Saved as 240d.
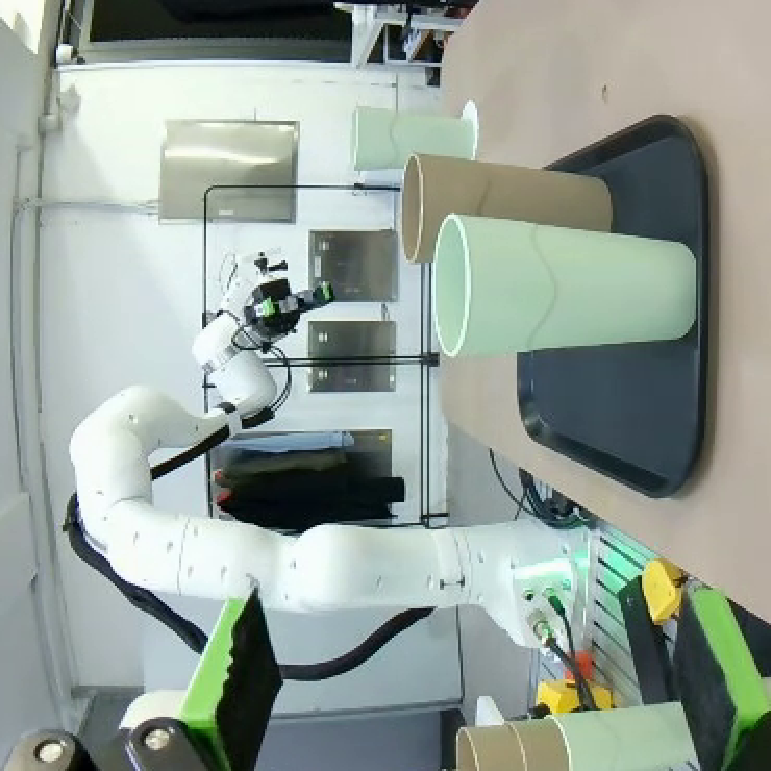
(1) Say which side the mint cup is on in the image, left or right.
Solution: right
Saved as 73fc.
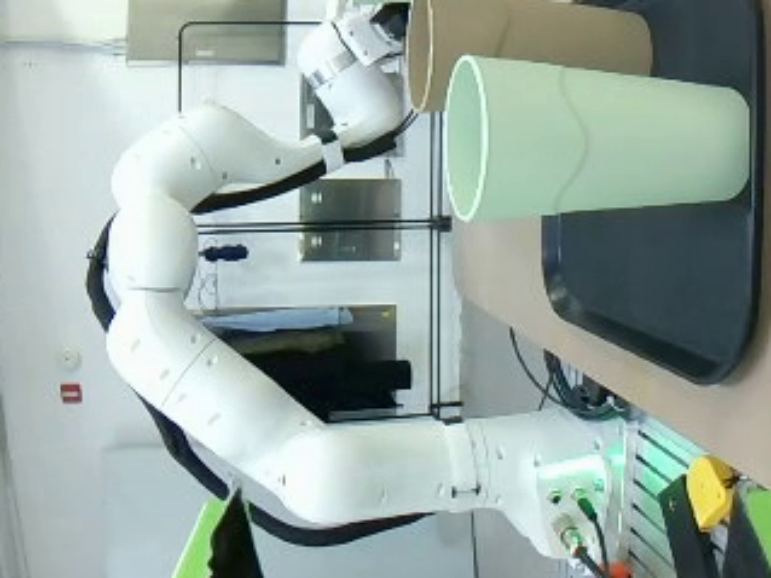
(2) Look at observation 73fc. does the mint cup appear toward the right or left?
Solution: right
